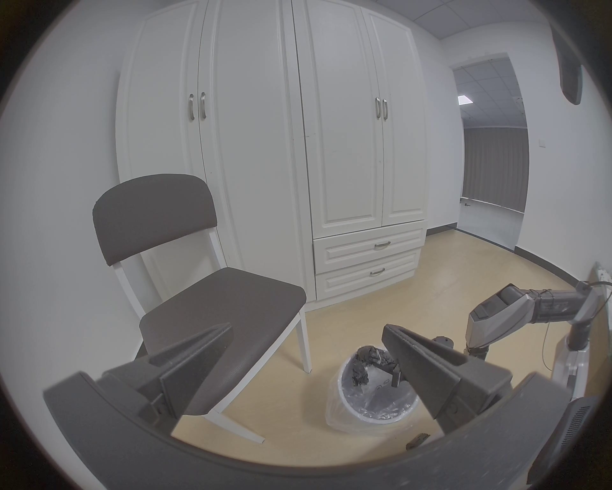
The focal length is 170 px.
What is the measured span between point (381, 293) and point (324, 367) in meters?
0.616

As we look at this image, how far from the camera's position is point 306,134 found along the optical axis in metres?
0.582

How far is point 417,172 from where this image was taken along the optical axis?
31.11 inches

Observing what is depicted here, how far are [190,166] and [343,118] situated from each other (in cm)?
64.7

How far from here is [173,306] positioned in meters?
0.382

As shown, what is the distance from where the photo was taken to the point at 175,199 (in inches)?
16.56

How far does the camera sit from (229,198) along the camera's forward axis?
593mm

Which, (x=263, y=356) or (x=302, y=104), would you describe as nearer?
(x=263, y=356)

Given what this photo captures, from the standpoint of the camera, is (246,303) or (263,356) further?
(246,303)

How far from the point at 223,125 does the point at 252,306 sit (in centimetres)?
62.2

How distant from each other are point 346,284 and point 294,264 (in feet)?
1.118

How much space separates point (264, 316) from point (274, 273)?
418 millimetres

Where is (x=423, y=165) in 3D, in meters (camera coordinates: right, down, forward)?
(0.691, -0.470, 0.785)

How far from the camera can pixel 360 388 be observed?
383mm

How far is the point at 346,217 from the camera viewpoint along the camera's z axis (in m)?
0.768

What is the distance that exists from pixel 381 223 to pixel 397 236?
14.7cm

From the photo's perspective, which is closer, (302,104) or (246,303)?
(246,303)

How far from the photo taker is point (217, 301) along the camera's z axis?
40.3 centimetres

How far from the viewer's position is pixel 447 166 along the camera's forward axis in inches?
58.93

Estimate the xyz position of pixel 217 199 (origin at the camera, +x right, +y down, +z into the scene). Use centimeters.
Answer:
(-33.8, -17.9, 58.0)

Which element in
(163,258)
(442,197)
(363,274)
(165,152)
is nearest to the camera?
(165,152)

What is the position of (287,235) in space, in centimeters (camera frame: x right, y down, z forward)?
(-7.5, -4.4, 71.8)

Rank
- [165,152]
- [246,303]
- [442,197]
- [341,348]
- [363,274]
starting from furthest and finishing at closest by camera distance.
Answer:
[442,197]
[363,274]
[341,348]
[165,152]
[246,303]
